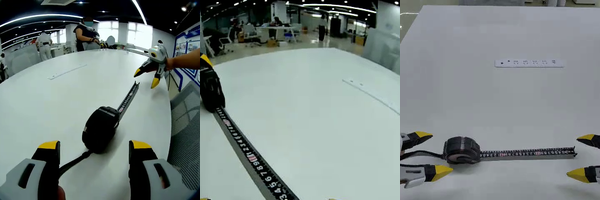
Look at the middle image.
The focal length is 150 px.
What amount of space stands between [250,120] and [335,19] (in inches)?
261.95

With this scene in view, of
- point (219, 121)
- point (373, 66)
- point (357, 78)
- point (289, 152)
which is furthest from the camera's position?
point (373, 66)

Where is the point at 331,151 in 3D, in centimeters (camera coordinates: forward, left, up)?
(21.4, -5.1, -7.6)

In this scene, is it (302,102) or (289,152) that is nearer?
(289,152)

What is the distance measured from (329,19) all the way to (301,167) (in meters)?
6.686

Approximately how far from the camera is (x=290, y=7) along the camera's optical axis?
17.568ft

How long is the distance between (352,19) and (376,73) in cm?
603.2

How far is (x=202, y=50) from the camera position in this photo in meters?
0.908

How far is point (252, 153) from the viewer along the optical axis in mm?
186

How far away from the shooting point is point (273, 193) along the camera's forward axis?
138mm

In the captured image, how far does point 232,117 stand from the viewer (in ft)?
0.846

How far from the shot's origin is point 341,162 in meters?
0.196

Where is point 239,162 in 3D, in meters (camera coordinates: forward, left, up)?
(0.177, 0.083, -0.086)

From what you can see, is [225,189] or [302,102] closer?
[225,189]

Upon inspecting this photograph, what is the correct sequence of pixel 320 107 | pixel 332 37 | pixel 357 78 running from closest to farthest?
pixel 320 107
pixel 357 78
pixel 332 37

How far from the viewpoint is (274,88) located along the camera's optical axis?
1.198 feet

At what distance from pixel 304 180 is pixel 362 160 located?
102 mm

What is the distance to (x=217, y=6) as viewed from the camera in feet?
14.190

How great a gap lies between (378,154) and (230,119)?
0.274 m

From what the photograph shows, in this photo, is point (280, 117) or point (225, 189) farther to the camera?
point (280, 117)

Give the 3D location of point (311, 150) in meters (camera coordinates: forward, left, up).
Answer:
(0.210, -0.018, -0.074)

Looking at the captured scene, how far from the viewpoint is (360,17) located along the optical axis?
16.262 feet

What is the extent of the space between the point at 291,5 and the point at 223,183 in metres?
6.660
